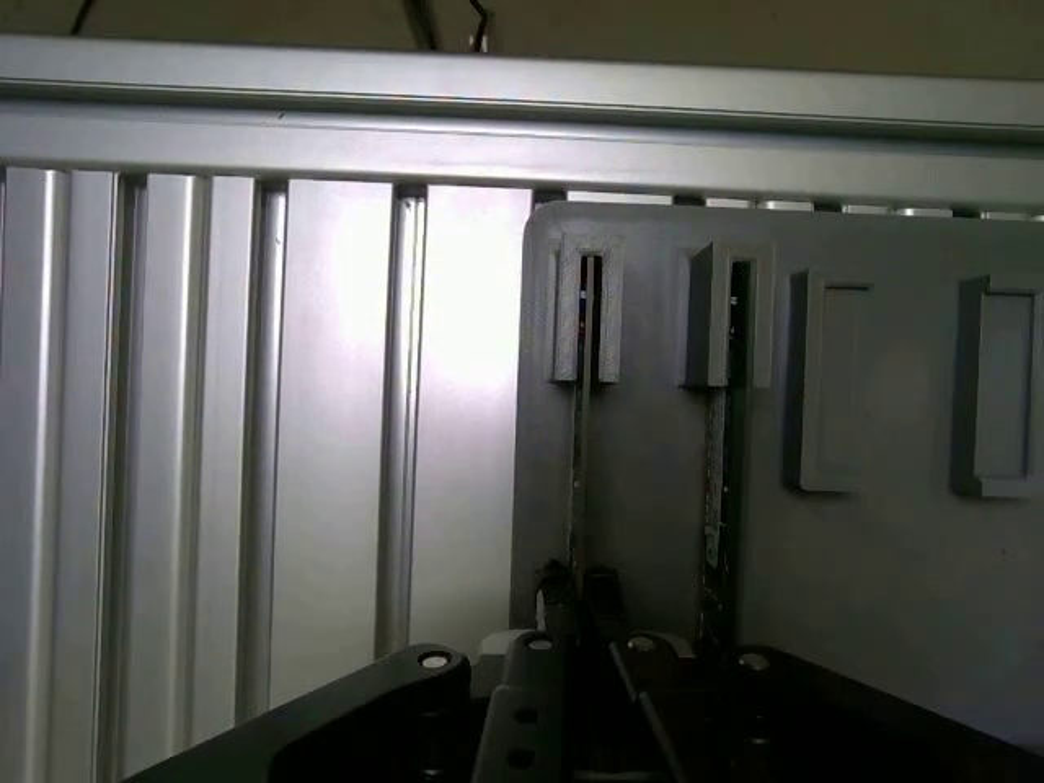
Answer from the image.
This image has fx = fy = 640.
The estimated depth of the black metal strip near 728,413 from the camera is 167 mm.
